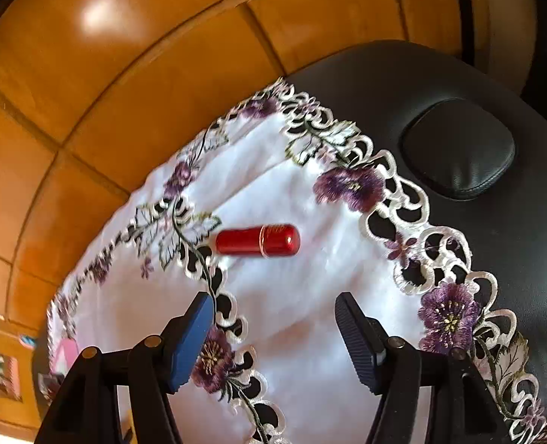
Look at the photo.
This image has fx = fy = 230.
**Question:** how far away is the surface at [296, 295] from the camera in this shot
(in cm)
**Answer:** 16.7 cm

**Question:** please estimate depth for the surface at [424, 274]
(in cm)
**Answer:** 13.3 cm

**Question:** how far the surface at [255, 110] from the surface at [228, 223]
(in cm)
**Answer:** 17.5 cm

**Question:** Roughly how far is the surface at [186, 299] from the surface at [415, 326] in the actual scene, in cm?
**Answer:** 20.0 cm

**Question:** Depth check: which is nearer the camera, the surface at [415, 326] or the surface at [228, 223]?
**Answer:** The surface at [415, 326]

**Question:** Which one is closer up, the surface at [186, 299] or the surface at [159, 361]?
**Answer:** The surface at [159, 361]

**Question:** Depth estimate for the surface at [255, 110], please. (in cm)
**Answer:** 29.8 cm

